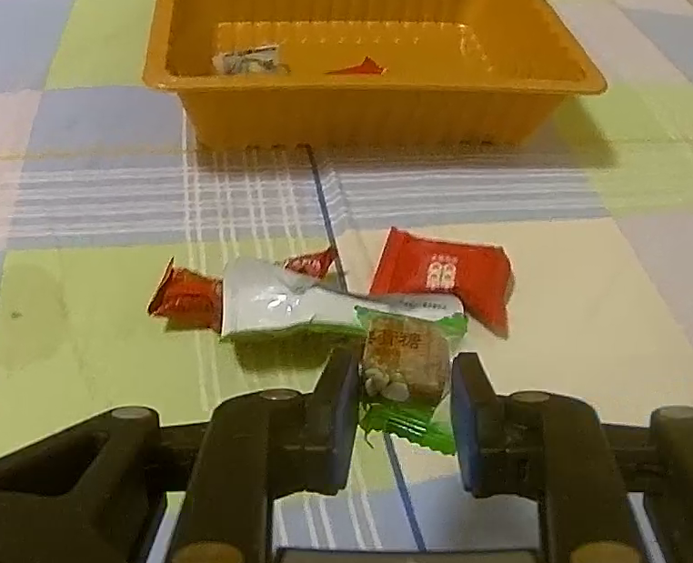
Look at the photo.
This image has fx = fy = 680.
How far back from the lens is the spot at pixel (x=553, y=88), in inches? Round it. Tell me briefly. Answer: Looking through the camera, the spot at pixel (x=553, y=88) is about 15 in away.
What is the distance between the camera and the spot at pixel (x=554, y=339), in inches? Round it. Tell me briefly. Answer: The distance between the lens and the spot at pixel (x=554, y=339) is 13 in.
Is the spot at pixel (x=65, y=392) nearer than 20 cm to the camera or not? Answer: No
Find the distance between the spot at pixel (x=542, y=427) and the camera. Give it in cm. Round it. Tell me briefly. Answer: Measured from the camera, the spot at pixel (x=542, y=427) is 10 cm away.
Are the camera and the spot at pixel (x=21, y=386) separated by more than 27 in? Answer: No
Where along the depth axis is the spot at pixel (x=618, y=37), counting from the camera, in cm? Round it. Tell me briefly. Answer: The spot at pixel (x=618, y=37) has a depth from the camera of 56 cm.
